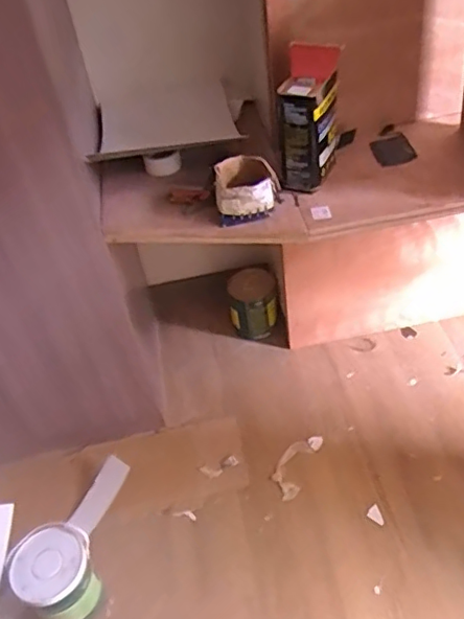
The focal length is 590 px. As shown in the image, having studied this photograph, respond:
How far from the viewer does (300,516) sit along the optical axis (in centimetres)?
164.0

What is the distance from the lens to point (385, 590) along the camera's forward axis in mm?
1487

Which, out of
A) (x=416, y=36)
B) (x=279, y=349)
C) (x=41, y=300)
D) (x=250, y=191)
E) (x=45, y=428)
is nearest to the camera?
(x=250, y=191)

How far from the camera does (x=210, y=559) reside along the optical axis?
5.201 feet

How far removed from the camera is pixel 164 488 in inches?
67.35

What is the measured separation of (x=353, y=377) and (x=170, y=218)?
899 mm

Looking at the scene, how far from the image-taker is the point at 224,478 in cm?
173.7

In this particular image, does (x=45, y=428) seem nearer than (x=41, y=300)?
No

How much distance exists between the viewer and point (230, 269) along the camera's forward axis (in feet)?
7.04

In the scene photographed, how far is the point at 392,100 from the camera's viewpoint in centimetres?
150.5

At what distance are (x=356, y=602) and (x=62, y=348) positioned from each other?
100.8cm

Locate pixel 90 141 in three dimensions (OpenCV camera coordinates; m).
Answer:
(-0.323, -0.383, 1.349)

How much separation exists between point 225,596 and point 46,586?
0.44 metres

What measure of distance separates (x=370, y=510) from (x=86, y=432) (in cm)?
84.0

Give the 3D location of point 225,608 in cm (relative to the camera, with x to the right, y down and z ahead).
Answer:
(-1.6, 73.5, 149.4)

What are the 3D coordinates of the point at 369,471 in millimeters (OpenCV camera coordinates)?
(391, 459, 1703)

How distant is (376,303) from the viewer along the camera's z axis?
1970 millimetres

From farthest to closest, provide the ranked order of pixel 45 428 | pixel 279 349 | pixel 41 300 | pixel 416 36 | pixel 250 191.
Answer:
pixel 279 349, pixel 45 428, pixel 41 300, pixel 416 36, pixel 250 191

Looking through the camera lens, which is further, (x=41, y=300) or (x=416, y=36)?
(x=41, y=300)

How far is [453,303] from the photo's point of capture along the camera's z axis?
6.671ft

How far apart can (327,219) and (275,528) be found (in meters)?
0.86

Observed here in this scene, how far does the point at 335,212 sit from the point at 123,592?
1095mm

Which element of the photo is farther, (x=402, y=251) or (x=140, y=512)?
(x=402, y=251)
